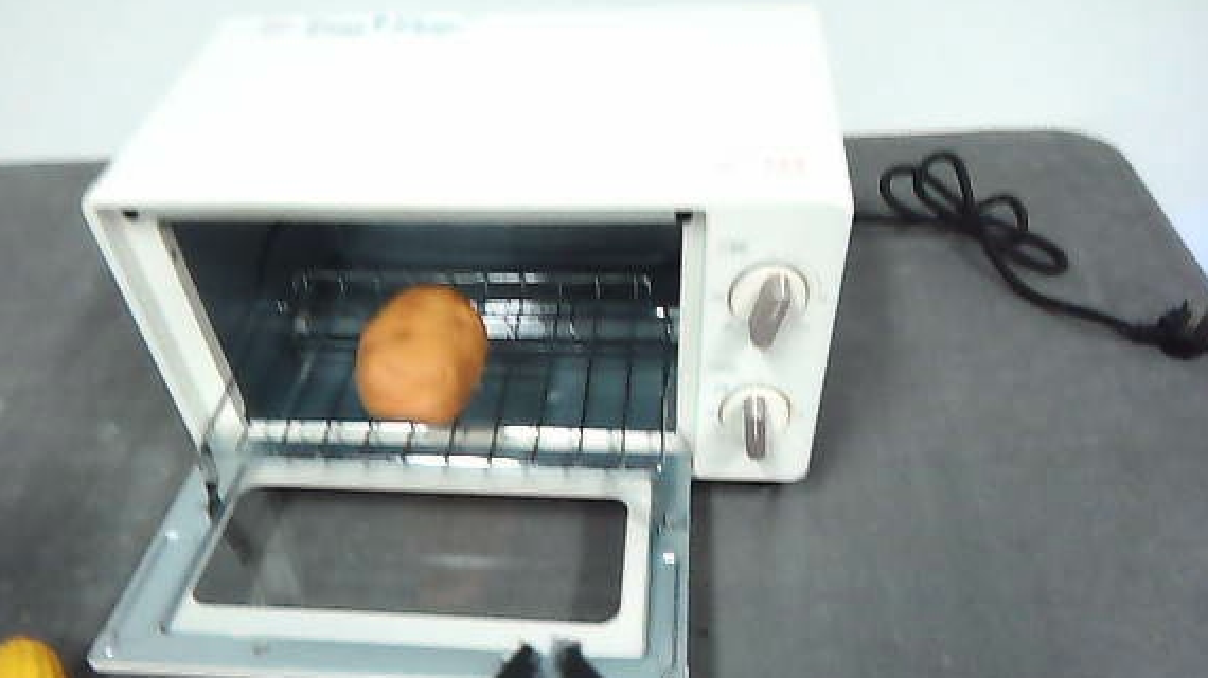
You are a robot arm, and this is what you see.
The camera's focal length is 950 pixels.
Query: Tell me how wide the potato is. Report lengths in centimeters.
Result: 6.8 centimeters
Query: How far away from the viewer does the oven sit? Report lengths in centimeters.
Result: 49.2 centimeters
